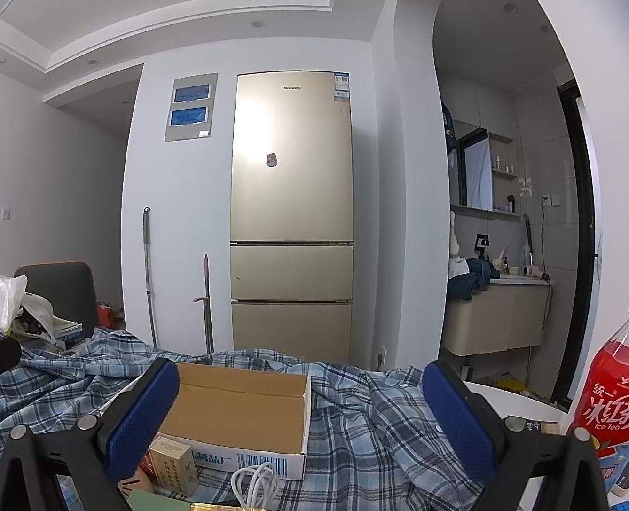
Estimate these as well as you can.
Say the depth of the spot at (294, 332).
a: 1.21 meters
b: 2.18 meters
a: 1.21 meters
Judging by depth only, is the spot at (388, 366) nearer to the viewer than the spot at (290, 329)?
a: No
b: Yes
a: No
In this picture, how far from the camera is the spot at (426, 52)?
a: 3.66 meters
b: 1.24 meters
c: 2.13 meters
b: 1.24 meters
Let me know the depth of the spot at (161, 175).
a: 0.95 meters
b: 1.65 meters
b: 1.65 meters
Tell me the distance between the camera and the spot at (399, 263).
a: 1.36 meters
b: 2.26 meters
a: 1.36 meters
